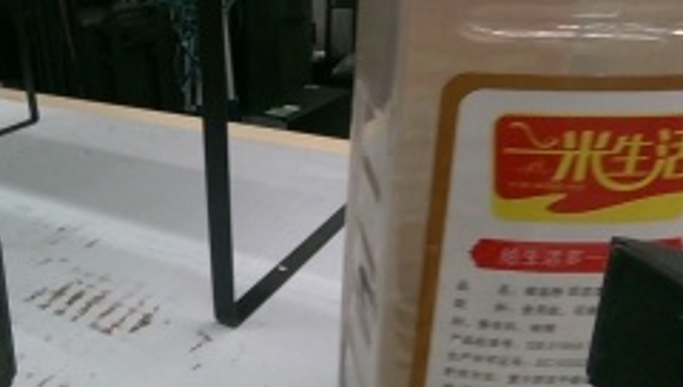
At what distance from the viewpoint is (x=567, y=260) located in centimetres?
12.5

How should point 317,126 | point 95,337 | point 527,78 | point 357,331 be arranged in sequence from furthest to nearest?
1. point 317,126
2. point 95,337
3. point 357,331
4. point 527,78

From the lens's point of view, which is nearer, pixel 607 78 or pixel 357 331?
pixel 607 78

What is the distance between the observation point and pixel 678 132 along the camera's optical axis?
0.120 meters

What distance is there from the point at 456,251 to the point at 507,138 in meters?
0.024

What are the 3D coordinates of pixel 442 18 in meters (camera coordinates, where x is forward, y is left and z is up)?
(0.114, -0.017, 0.030)

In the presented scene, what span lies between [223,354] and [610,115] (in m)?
0.202

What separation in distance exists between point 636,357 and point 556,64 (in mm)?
49

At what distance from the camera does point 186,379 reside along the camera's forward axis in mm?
252

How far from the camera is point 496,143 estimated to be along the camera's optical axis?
117 millimetres

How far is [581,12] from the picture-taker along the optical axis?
11.1cm

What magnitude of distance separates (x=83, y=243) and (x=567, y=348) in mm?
303

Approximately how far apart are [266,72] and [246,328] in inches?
94.97

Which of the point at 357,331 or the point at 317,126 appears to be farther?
the point at 317,126

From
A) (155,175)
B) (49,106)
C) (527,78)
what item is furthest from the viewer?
(49,106)

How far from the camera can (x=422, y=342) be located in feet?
0.436

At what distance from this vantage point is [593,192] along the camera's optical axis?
0.121 meters

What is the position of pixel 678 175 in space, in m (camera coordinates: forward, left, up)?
(0.123, -0.060, 0.003)

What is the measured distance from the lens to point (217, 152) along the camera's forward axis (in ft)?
0.827

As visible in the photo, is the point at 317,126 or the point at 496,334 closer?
the point at 496,334

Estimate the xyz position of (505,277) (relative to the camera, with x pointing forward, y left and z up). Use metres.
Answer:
(0.126, -0.031, -0.016)

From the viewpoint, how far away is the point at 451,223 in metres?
0.123

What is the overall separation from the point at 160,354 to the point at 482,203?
0.194 meters
